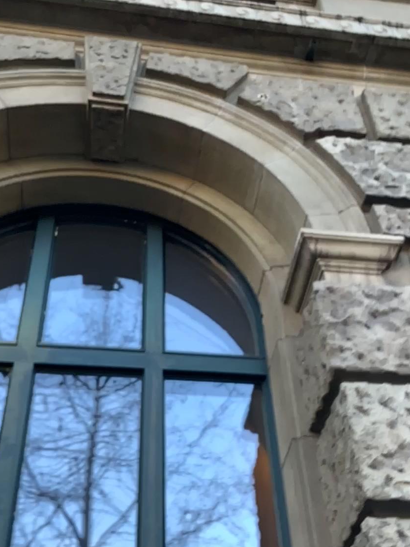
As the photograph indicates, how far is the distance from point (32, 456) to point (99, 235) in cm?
154

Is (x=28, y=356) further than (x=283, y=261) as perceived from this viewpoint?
No

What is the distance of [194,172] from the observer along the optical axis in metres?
3.94

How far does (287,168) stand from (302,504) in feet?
5.04

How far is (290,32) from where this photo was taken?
4341mm

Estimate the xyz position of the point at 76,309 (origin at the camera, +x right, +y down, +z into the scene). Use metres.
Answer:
(-0.78, 0.22, 4.86)

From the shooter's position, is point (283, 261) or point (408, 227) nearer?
point (408, 227)

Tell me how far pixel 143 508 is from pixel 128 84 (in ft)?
6.94

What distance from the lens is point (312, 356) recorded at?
3.07m

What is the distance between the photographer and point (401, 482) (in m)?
2.38

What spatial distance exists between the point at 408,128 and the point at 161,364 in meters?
1.74

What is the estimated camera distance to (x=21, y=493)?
2942 mm

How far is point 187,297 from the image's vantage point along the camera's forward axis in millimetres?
4631

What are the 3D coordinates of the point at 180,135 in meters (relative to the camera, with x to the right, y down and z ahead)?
(-0.12, -0.67, 3.91)

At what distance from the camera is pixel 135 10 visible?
13.9ft

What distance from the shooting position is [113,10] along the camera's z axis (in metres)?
4.22

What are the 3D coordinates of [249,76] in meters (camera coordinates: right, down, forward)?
(0.23, -1.02, 4.12)

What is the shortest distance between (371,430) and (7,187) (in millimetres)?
2122

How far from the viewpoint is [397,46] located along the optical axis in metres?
4.42

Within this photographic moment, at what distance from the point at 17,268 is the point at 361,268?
1.85 m
